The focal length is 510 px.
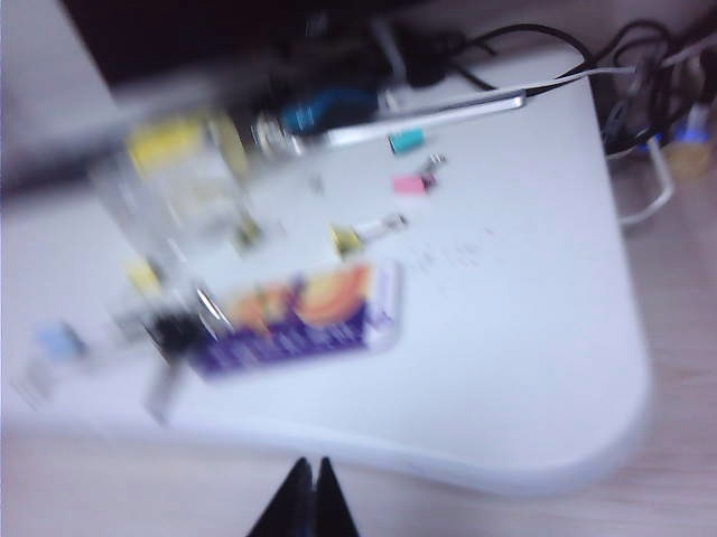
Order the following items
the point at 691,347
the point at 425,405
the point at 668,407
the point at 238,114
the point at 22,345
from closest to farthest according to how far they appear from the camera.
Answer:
the point at 425,405 → the point at 668,407 → the point at 691,347 → the point at 22,345 → the point at 238,114

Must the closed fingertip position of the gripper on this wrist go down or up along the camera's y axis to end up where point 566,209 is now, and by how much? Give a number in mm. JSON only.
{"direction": "up", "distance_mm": 69}

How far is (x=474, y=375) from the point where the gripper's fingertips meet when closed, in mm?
128

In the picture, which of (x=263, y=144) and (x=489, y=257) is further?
(x=263, y=144)

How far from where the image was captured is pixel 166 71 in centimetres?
54.3

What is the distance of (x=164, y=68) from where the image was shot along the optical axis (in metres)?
0.54

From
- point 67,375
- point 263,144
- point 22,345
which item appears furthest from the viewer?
point 263,144

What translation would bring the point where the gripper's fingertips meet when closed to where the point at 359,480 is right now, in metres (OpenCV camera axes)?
(0.006, 0.072, 0.164)

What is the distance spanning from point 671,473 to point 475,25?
18.05 inches

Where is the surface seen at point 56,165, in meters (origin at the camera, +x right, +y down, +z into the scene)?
(-0.406, -0.134, 0.675)

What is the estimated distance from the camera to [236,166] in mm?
468

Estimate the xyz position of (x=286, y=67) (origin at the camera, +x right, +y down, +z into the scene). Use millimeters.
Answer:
(-91, -232, 595)

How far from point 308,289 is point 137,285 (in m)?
0.16

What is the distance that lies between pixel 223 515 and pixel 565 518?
17.1 centimetres

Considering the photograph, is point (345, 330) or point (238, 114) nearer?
point (345, 330)

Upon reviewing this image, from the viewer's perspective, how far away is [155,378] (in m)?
0.28

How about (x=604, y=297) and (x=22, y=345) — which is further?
(x=22, y=345)

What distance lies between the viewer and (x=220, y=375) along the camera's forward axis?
0.27 metres

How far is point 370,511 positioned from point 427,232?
156mm

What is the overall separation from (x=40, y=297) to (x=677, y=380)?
45.2 cm

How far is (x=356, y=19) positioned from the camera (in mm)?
455

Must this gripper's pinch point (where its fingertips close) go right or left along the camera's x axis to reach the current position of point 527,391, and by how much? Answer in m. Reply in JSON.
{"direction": "right", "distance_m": 0.072}

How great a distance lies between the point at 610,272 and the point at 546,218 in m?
0.06

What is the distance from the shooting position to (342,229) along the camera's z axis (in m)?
0.34

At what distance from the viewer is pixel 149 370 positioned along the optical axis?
29.2cm

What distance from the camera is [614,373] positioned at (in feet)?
0.63

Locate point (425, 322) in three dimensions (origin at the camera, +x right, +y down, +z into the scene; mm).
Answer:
(29, 27, 246)
